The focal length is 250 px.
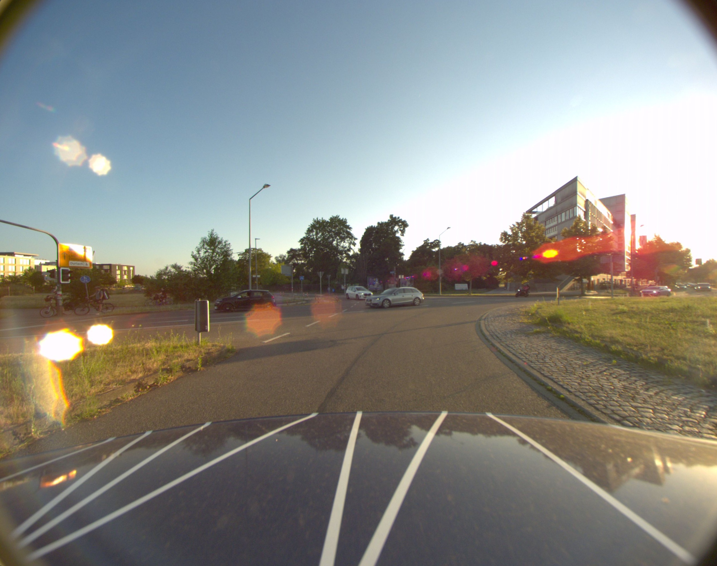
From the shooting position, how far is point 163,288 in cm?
2232

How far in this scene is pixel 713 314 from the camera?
9.00 meters

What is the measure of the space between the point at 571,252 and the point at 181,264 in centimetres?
5368

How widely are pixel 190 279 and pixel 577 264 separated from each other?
51.9m

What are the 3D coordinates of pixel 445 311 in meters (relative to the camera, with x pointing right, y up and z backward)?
(5.15, -1.52, -15.17)

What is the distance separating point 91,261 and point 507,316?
2632cm

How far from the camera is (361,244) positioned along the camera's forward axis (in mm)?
54807

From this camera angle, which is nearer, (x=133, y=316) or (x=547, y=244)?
(x=133, y=316)

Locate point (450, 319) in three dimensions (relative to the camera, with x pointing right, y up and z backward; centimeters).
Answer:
(417, -154, -1164)

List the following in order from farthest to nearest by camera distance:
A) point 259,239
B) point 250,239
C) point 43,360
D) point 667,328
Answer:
point 259,239 → point 250,239 → point 667,328 → point 43,360

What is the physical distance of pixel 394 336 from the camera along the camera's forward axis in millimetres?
8080

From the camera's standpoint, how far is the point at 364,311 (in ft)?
53.0

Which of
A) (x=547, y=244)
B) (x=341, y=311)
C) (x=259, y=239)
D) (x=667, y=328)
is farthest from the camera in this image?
(x=547, y=244)

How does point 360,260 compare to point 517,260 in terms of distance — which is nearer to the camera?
point 517,260

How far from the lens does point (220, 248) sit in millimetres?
27757

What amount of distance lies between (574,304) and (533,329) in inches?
381

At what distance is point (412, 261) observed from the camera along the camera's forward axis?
64.5 metres

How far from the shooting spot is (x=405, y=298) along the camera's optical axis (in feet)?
58.3

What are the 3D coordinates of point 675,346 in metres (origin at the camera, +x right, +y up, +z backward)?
(6.58, -1.26, -5.25)

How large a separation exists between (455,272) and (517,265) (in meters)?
35.6

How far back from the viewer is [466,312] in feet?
46.0

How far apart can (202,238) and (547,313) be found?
3068 centimetres
